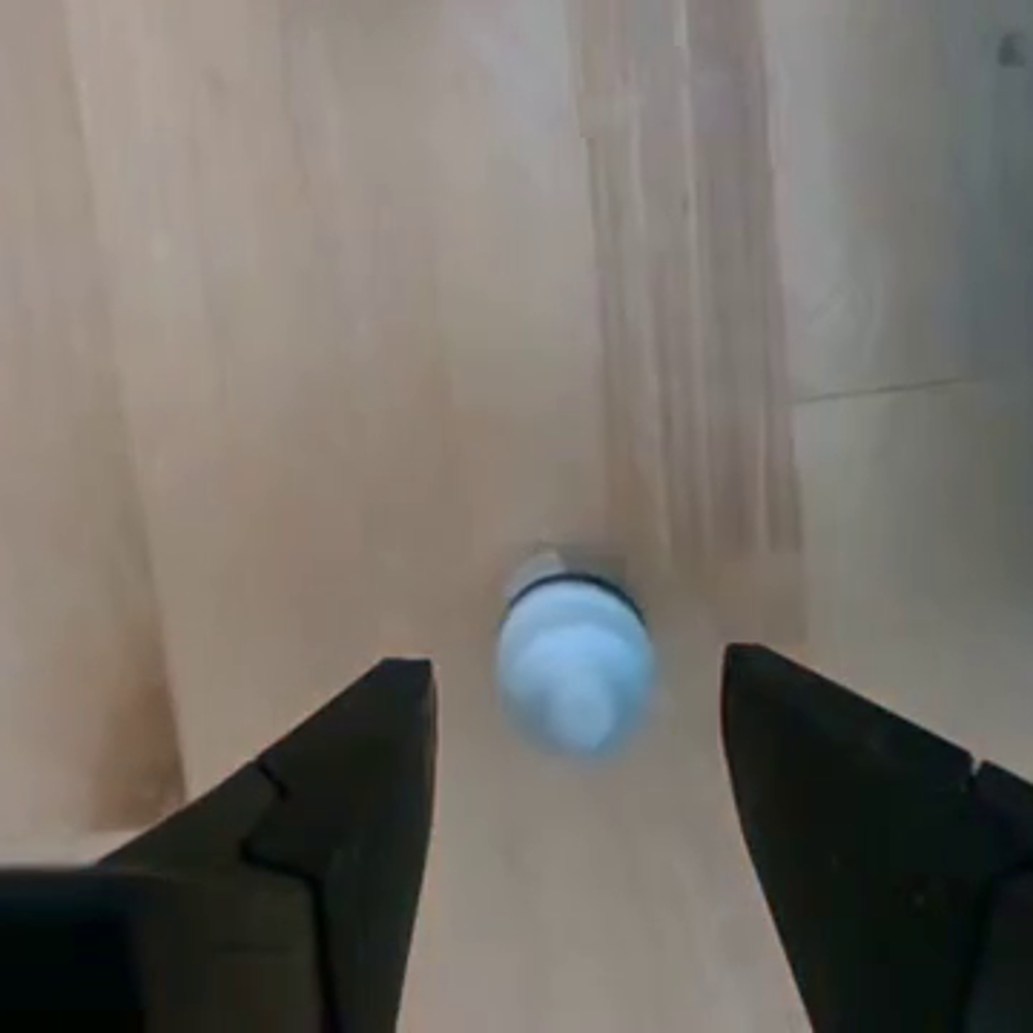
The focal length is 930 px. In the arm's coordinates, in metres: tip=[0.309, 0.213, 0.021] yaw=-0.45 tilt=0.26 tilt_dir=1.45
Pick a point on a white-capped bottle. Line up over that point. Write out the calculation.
White-capped bottle: pixel (575, 661)
Spot straight below the gripper: (580, 672)
Offset right in the image ≈ -0.001 m
Offset up in the image ≈ 0.002 m
Image right, in the arm's axes = (cos(yaw), sin(yaw)) = (cos(-0.45), sin(-0.45)) = (0.900, -0.435)
Image up, in the arm's axes = (-sin(yaw), cos(yaw)) = (0.435, 0.900)
Move = offset right * image right + offset up * image up = -0.001 * (0.900, -0.435) + 0.002 * (0.435, 0.900) = (0.000, 0.002) m
New position = tip + move = (0.309, 0.213) + (0.000, 0.002) = (0.309, 0.215) m
Distance to move = sqrt(0.000^2 + 0.002^2) = 0.002 m
Already lined up (within 0.02 m)? 0.002 < 0.02, so yes
